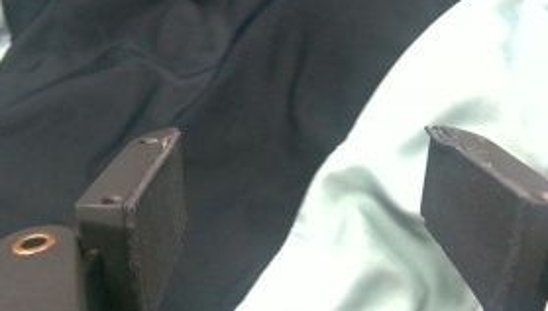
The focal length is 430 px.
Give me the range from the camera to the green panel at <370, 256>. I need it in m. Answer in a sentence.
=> From where the picture was taken, the green panel at <370, 256> is about 0.127 m away.
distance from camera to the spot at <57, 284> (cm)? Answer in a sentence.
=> In camera coordinates, the spot at <57, 284> has a depth of 6.1 cm.
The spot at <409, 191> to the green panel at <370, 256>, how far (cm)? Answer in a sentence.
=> A straight line from the spot at <409, 191> to the green panel at <370, 256> would be 2.3 cm long.
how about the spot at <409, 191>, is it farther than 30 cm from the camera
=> No
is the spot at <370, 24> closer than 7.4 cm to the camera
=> No
